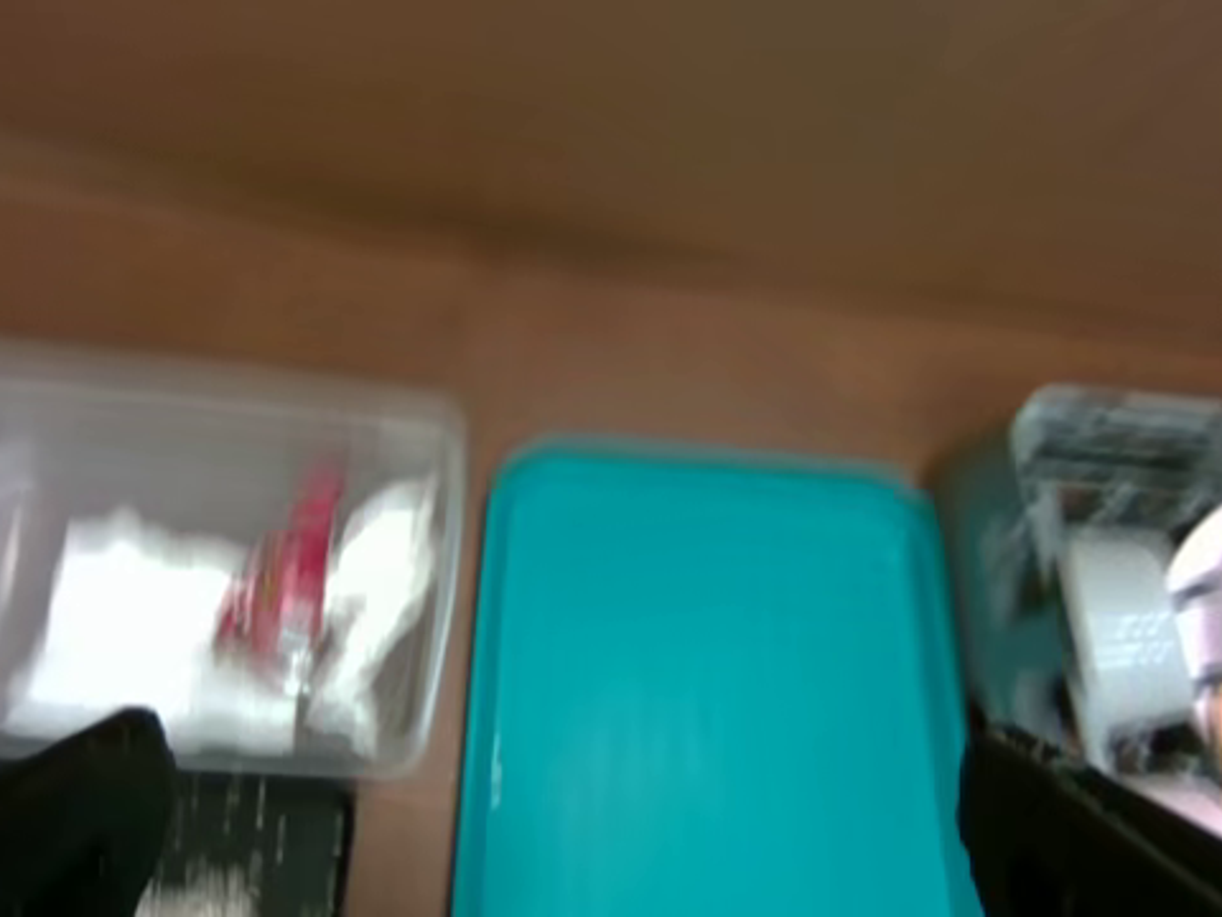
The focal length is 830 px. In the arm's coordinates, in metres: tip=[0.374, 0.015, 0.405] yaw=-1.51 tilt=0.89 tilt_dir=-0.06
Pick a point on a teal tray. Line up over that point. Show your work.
Teal tray: at (716, 711)
Where the gripper would land: (458, 814)
Offset right in the image ≈ 0.154 m
Offset up in the image ≈ 0.060 m
Image right, in the arm's axes = (cos(yaw), sin(yaw)) = (cos(-1.51), sin(-1.51)) = (0.061, -0.998)
Image up, in the arm's axes = (-sin(yaw), cos(yaw)) = (0.998, 0.061)
Move = offset right × image right + offset up × image up = 0.154 × (0.061, -0.998) + 0.060 × (0.998, 0.061) = (0.069, -0.150) m
New position = tip + move = (0.374, 0.015) + (0.069, -0.150) = (0.443, -0.135) m
Length of the move = √(0.069² + (-0.150)²) = 0.165 m
Lined up to begin with (within 0.02 m)? 0.165 ≥ 0.02, so no
